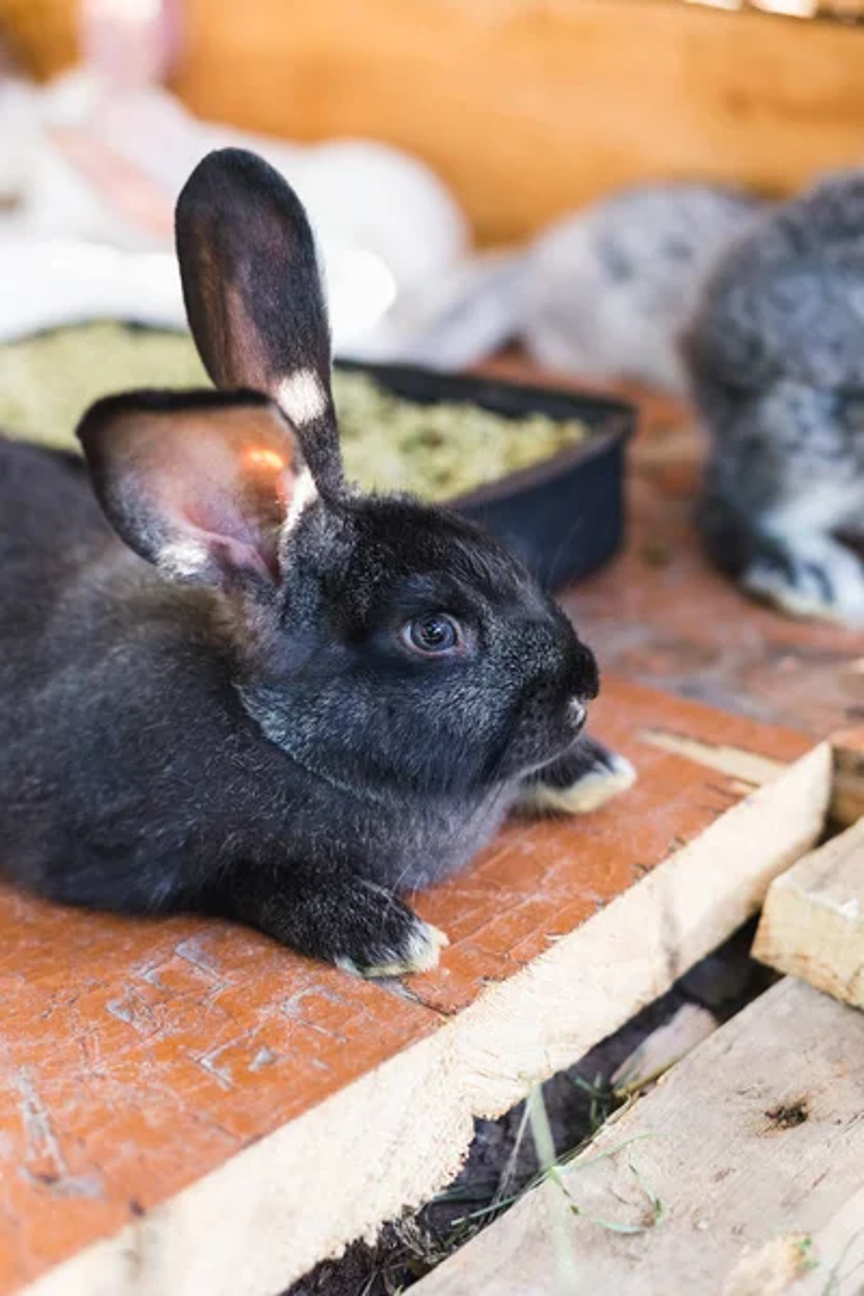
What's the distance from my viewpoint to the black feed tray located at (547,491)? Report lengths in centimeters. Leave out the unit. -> 113.9
